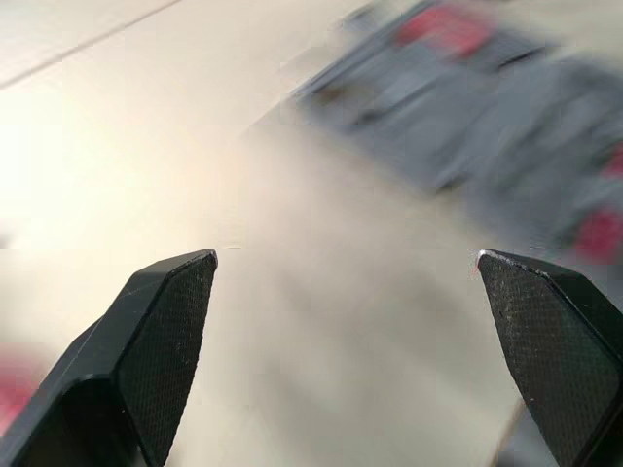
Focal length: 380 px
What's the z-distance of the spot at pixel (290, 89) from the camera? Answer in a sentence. Its depth is about 289 mm.
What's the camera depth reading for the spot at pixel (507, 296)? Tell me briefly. Estimated at 89 mm.
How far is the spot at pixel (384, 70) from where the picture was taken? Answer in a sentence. It's roughly 295 mm from the lens.
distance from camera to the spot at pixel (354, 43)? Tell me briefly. Approximately 297 mm.
